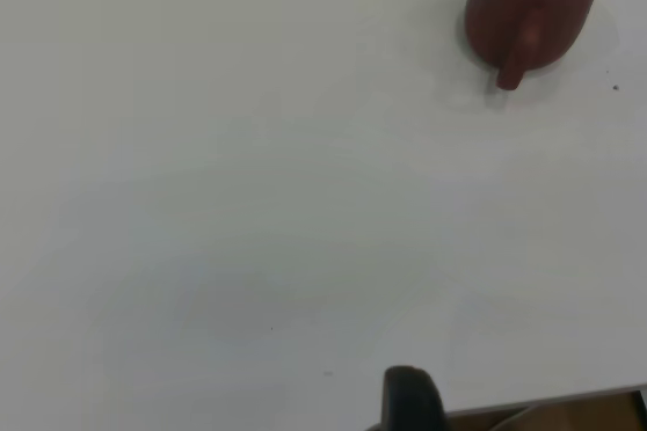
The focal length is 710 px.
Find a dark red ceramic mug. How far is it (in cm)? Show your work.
Position in the image: (525, 14)
Edges: (465, 29), (581, 29)
Size in pixels = 581 − 465 = 116 px
Real size ≈ 8.7 cm
Depth = focal length × real size ÷ size in pixels = 710 × 8.7 ÷ 116 = 53.2 cm
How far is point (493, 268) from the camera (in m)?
0.503
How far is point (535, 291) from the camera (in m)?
0.496
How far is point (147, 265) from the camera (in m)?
0.497
